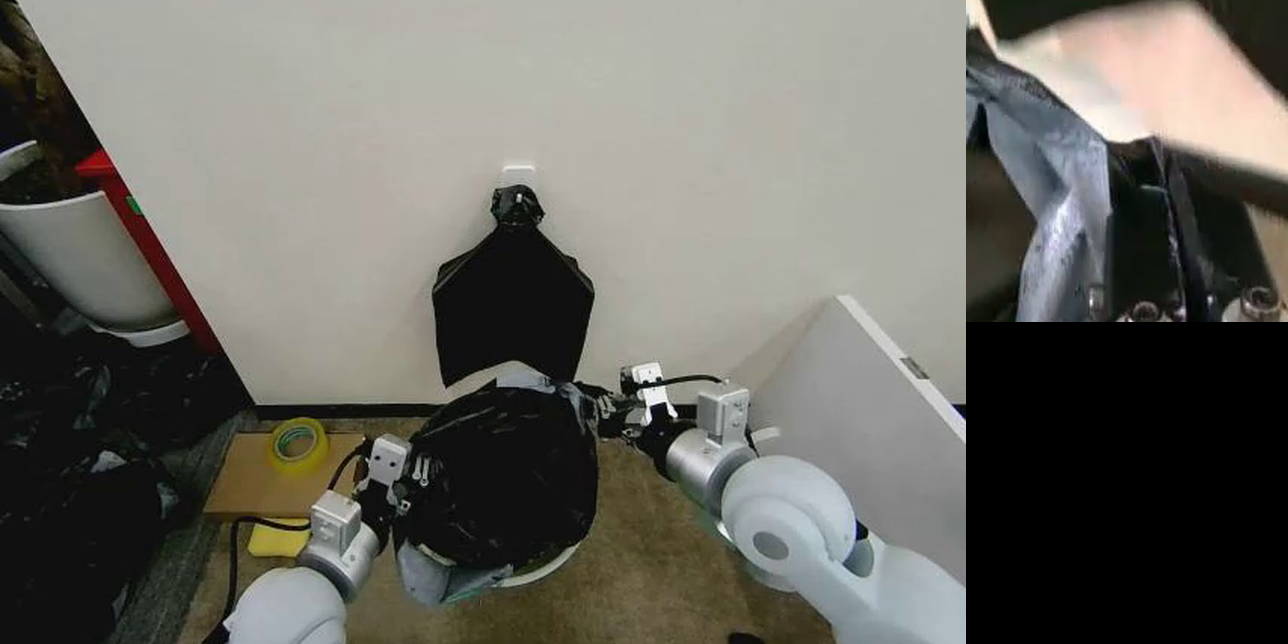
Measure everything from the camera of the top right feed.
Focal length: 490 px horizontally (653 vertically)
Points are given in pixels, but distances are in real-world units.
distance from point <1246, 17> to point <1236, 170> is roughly 205 mm
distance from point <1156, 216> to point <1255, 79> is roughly 349 mm
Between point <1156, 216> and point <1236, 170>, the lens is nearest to point <1156, 216>.
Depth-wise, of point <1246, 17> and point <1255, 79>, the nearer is point <1246, 17>.
